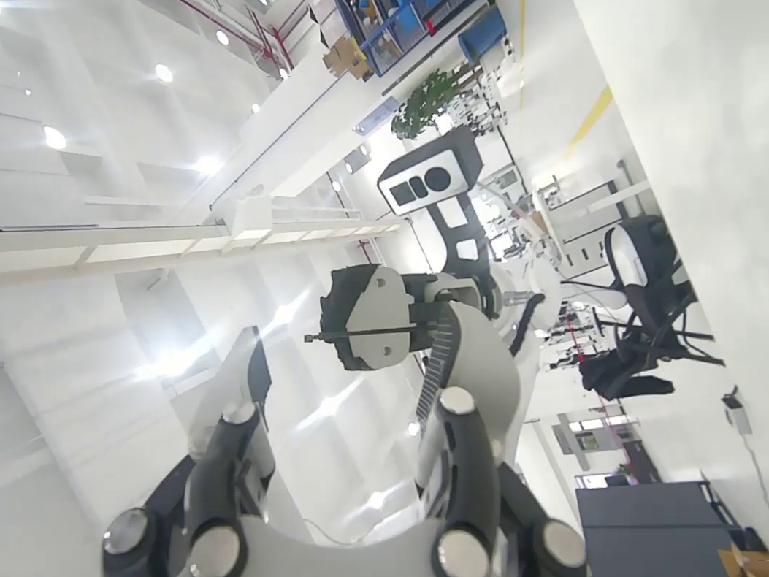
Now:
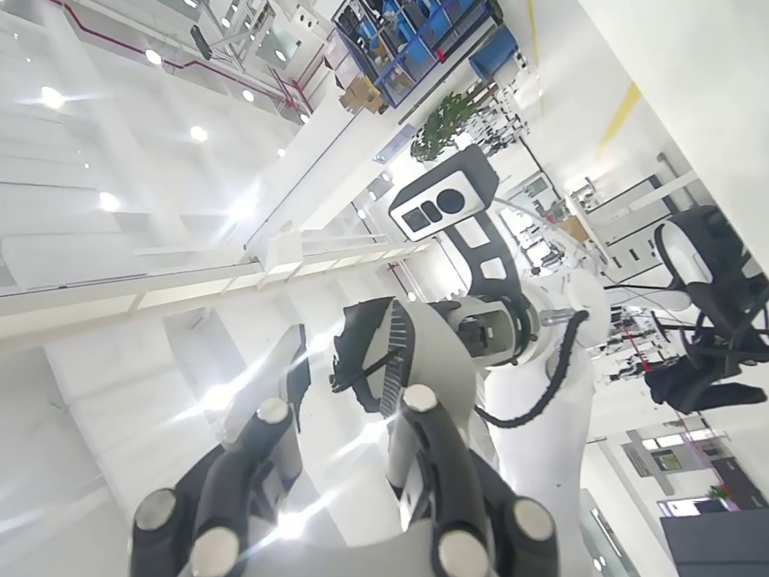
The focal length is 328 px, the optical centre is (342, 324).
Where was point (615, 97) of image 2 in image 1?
[588, 99]
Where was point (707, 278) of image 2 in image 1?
[642, 281]
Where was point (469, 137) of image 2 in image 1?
[450, 120]
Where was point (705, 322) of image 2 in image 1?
[636, 321]
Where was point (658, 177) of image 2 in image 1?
[615, 182]
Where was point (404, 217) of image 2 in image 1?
[392, 190]
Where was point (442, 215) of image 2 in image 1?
[428, 192]
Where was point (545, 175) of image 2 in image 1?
[516, 168]
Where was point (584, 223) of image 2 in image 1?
[546, 219]
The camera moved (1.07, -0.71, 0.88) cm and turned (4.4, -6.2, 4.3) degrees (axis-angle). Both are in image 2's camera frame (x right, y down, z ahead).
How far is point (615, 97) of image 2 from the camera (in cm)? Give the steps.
Same point in image 1: (588, 99)
Lens distortion: small
Corrected for the turn = (588, 99) rotated by (-4.4, 6.2, -4.3) degrees = (615, 97)
Disparity in x = 615 - 615 = 0 px, too small to triangulate
Depth by eye ~ 246.0 cm
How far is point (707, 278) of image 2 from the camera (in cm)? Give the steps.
Same point in image 1: (642, 281)
Lens distortion: small
Corrected for the turn = (642, 281) rotated by (-4.4, 6.2, -4.3) degrees = (707, 277)
Disparity in y = 277 - 278 = -1 px, too small to triangulate
Depth by eye ~ 183.1 cm
